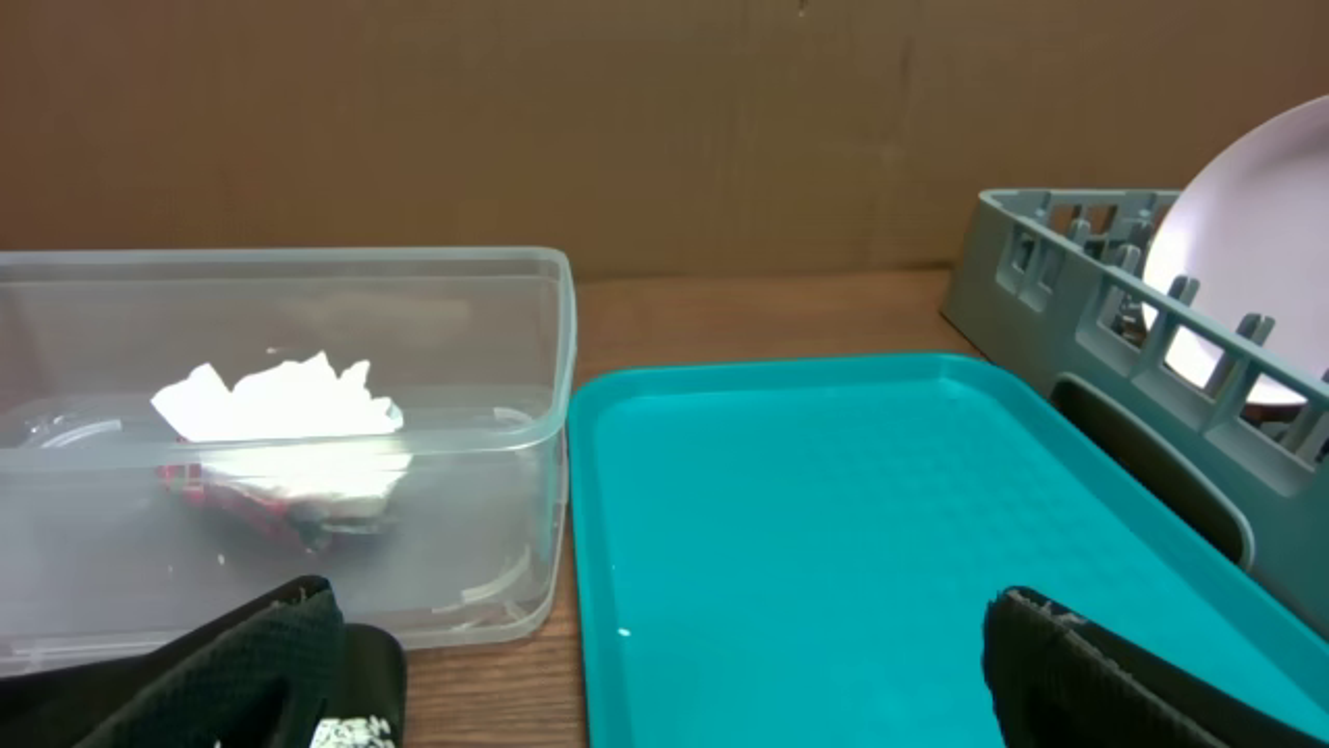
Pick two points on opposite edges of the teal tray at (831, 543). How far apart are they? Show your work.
True size ~ 30.5 cm
Opposite edges: (578, 550), (1211, 550)
Size in the image = 1211 - 578 = 633 px
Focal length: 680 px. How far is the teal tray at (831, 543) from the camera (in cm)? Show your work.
Depth = focal length * true size / size in the image = 680 * 30.5 / 633 = 32.8 cm
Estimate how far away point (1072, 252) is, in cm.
44.1
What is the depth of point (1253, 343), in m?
0.330
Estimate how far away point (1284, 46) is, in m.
0.608
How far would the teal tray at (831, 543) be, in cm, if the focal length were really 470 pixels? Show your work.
Depth = focal length * true size / size in the image = 470 * 30.5 / 633 = 22.6 cm
